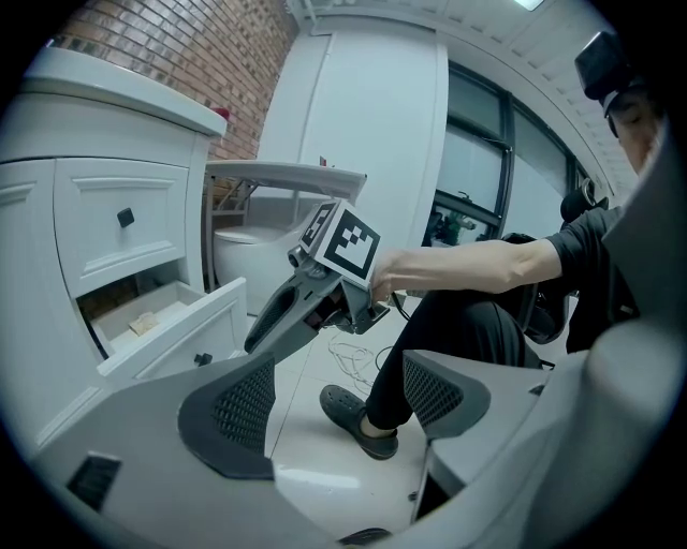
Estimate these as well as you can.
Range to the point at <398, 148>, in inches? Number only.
35.9
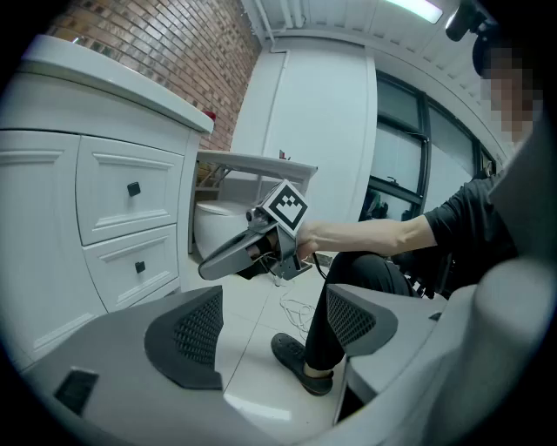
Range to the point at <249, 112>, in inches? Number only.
43.5
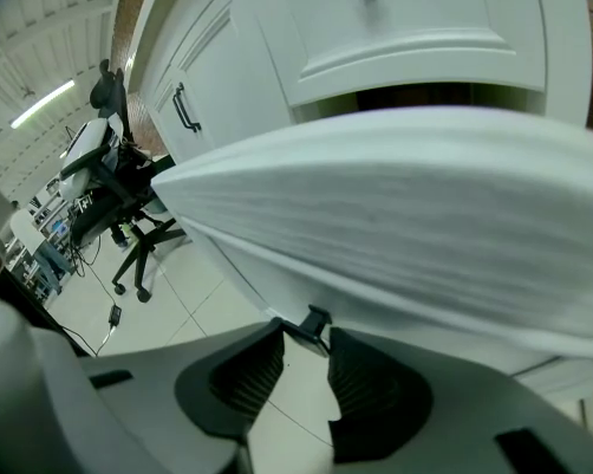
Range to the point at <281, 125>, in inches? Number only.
9.6
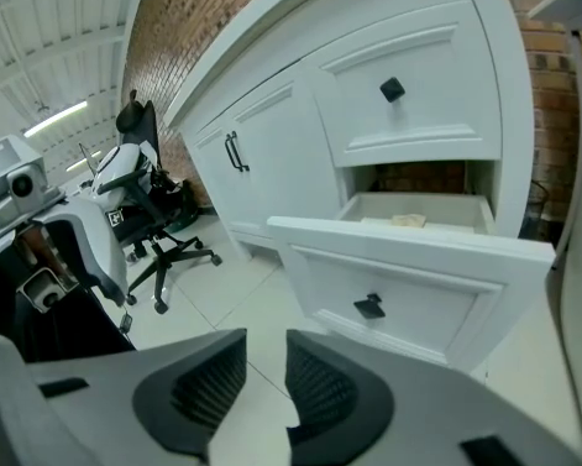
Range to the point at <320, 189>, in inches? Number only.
16.6
